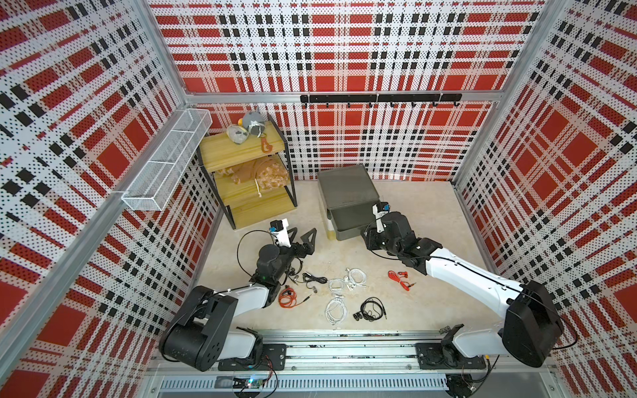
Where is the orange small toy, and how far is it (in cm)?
(266, 147), 87.4 cm
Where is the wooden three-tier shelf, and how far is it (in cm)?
(251, 180), 95.5 cm
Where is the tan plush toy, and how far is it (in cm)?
(267, 173), 89.8 cm
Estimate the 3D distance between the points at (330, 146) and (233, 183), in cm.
46.8
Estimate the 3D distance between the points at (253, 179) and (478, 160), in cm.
99.6
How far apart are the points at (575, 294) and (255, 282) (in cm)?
89.1
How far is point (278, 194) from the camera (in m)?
1.183
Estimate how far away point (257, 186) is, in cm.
96.0
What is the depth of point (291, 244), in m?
0.772
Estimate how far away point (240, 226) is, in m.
1.067
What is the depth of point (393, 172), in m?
1.262
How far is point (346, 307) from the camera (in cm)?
84.5
